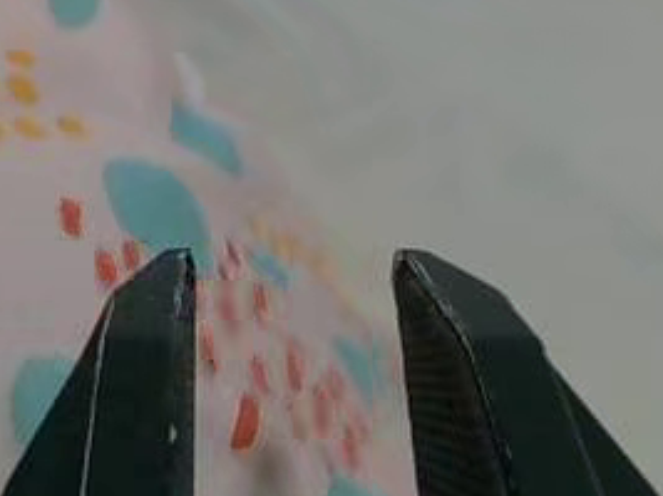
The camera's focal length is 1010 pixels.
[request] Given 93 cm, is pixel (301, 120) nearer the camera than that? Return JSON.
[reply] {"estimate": true}
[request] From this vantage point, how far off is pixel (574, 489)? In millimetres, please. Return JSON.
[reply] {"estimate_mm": 79}
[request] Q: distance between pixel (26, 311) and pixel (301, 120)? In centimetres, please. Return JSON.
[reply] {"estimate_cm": 36.0}
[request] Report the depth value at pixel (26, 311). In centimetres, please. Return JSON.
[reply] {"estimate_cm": 13.2}
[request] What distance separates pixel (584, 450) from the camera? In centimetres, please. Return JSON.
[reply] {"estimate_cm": 8.3}
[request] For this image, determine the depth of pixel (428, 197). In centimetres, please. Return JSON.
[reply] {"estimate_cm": 44.7}
